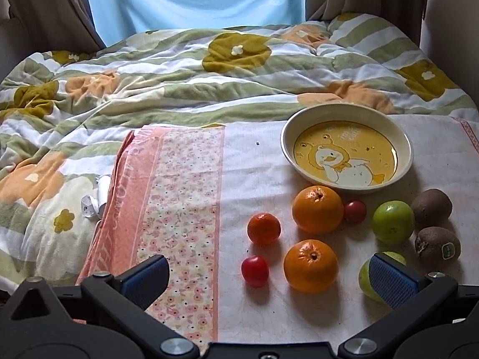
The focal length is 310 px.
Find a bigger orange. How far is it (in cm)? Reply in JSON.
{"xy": [316, 206], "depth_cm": 34.9}
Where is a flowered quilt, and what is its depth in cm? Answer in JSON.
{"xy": [13, 221], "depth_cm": 60.5}
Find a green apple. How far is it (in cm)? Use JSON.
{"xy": [393, 223], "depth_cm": 33.4}
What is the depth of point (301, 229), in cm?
38.2
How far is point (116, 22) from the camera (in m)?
1.389
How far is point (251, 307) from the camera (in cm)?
31.7
